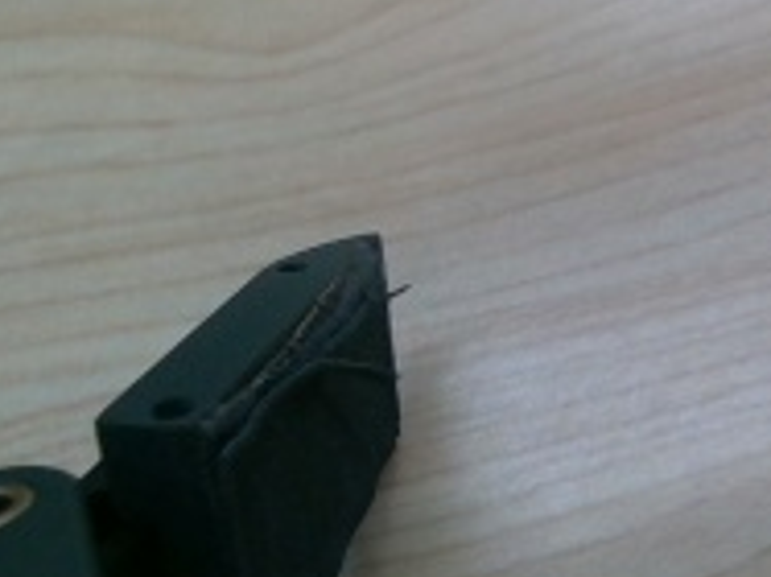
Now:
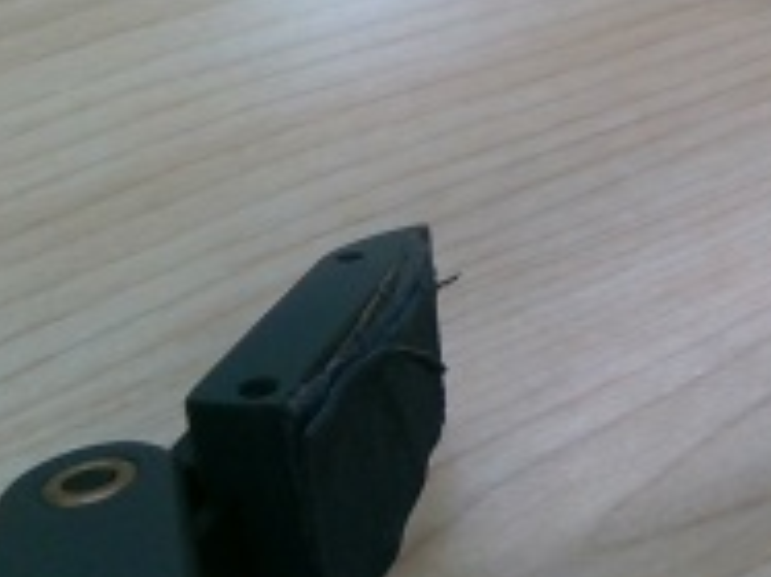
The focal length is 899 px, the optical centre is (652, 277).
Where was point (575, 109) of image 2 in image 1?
out of view
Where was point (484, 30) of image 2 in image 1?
out of view
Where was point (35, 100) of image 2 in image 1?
out of view
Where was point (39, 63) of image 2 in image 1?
out of view
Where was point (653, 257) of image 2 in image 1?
out of view
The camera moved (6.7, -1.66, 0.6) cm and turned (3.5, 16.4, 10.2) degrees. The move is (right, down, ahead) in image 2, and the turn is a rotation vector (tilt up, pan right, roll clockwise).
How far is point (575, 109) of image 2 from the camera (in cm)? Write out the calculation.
In image 1: out of view, so can't triangulate
Estimated depth: about 14.9 cm
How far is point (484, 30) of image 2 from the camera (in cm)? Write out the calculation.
In image 1: out of view, so can't triangulate
Estimated depth: about 15.5 cm
